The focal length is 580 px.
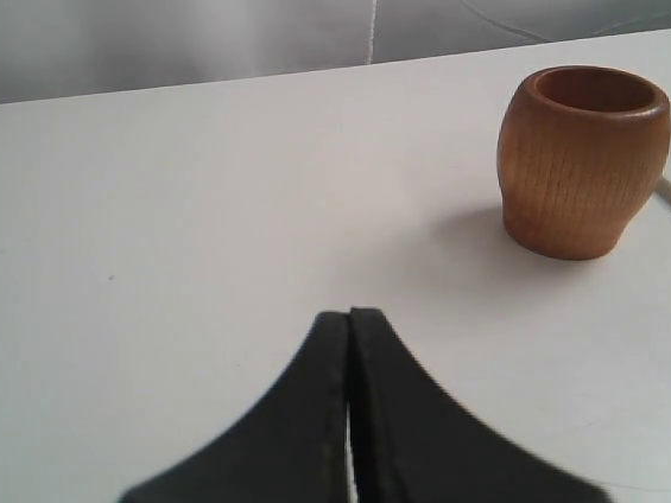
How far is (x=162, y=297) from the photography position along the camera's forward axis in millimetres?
390

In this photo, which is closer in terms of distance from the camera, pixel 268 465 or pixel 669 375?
pixel 268 465

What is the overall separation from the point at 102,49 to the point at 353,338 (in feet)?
2.081

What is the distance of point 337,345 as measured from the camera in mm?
100

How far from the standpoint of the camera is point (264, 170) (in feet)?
1.596

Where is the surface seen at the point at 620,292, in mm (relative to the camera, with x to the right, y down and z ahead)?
(167, 24, 344)

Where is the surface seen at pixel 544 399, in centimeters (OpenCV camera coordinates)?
(10.5, 7.4, 29.9)

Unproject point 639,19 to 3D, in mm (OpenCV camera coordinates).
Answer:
(393, -301, 745)

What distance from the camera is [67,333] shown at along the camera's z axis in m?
0.381

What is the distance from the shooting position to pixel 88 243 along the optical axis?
43.9 centimetres

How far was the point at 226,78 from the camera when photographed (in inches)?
26.32

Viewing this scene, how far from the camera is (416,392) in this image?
84mm

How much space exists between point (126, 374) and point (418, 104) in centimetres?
35.6

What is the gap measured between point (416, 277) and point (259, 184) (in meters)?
0.166

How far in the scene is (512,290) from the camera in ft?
1.169

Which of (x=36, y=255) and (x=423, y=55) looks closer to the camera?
(x=36, y=255)

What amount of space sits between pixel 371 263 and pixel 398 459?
1.059 ft

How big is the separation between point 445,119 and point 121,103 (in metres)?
0.332

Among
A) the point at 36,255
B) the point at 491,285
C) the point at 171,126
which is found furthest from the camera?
the point at 171,126

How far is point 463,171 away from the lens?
18.08 inches

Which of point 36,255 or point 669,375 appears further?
point 36,255

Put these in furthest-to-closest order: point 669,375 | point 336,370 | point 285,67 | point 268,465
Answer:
point 285,67 → point 669,375 → point 336,370 → point 268,465

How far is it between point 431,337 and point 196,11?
0.459 metres
